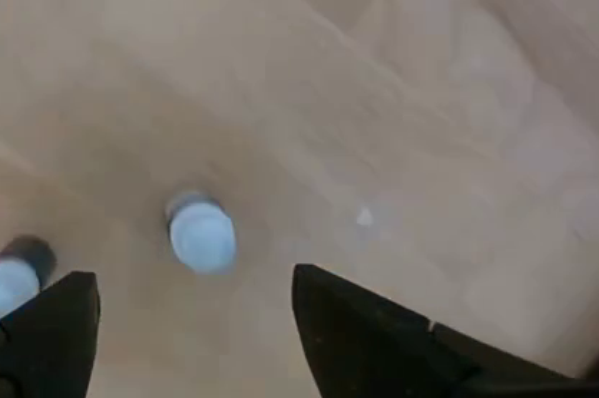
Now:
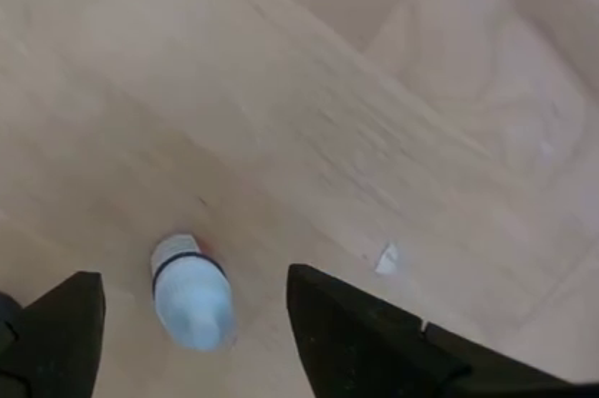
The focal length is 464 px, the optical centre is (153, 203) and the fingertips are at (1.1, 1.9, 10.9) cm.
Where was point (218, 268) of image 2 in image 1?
[224, 211]
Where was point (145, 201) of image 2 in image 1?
[160, 158]
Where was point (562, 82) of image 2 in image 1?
[515, 61]
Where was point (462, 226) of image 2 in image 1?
[429, 185]
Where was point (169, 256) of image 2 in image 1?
[182, 203]
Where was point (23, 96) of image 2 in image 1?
[53, 69]
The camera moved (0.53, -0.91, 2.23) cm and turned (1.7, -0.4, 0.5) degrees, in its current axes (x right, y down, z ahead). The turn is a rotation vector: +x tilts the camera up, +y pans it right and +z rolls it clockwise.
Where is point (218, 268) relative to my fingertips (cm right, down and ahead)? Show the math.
Match in image 1: (224, 211)
Lens distortion: small
Corrected for the turn = (224, 211) rotated by (-1.7, 0.4, -0.5) degrees = (228, 224)
Parallax in y = 224 - 268 = -44 px
Pixels from centre = 224 - 203 = 21 px
Depth = (focal length * move down - pixels from centre * move ahead) / parallax = (464 * (-0.91) - 21 * 2.23) / (-44) = (-422.24 - 46.83) / (-44) = -469.07 / (-44) = 10.7 cm
Right of the camera = (x - centre x) * depth / focal length = (218 - 153) * 10.7 / 464 = 1.5 cm
Down from the camera = (y - centre y) * depth / focal length = (268 - 203) * 10.7 / 464 = 1.5 cm
From the fingertips = (right, down, depth) - fingertips = (1.5, 1.5, 10.7) - (1.1, 1.9, 10.9) = (0.4, -0.4, -0.2) cm
Between the fingers? yes
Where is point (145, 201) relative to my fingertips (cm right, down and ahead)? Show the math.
Match in image 1: (160, 158)
Lens distortion: small
Corrected for the turn = (160, 158) rotated by (-1.7, 0.4, -0.5) degrees = (163, 172)
Parallax in y = 172 - 201 = -29 px
Pixels from centre = 172 - 203 = -31 px
Depth = (focal length * move down - pixels from centre * move ahead) / parallax = (464 * (-0.91) - (-31) * 2.23) / (-29) = (-422.24 - (-69.13)) / (-29) = -353.11 / (-29) = 12.2 cm
Right of the camera = (x - centre x) * depth / focal length = (145 - 153) * 12.2 / 464 = -0.2 cm
Down from the camera = (y - centre y) * depth / focal length = (201 - 203) * 12.2 / 464 = -0.1 cm
From the fingertips = (right, down, depth) - fingertips = (-0.2, -0.1, 12.2) - (1.1, 1.9, 10.9) = (-1.3, -2.0, 1.3) cm
Between the fingers? no
